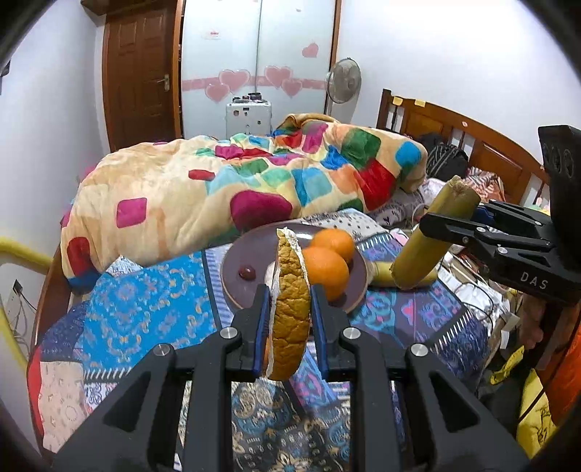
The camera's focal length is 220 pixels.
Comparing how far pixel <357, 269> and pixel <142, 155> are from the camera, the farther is pixel <142, 155>.
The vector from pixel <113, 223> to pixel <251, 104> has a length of 143.2cm.
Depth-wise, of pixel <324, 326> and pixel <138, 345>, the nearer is pixel <324, 326>.
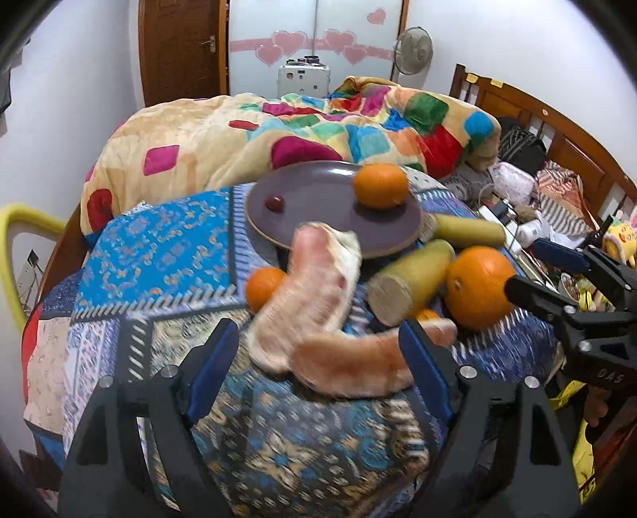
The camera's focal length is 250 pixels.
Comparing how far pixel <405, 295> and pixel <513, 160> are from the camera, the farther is pixel <513, 160>.
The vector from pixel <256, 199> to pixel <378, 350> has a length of 20.7cm.
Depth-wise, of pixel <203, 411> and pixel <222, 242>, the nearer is pixel <203, 411>.
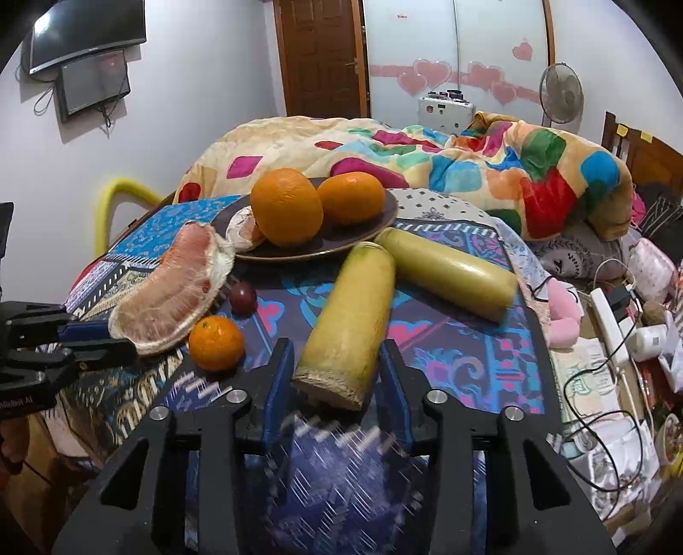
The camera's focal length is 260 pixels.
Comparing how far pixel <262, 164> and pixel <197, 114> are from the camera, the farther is pixel <197, 114>.
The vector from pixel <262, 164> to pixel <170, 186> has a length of 112.6cm.
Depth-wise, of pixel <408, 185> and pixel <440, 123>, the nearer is pixel <408, 185>.
